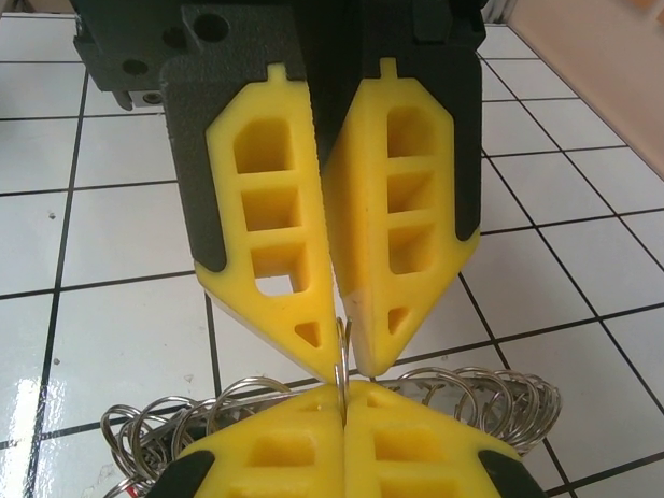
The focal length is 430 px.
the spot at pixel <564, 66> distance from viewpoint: 61.7 cm.
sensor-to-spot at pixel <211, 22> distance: 8.0 cm.
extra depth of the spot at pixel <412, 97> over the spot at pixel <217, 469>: 2.7 cm.
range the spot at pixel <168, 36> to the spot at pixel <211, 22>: 1.7 cm.
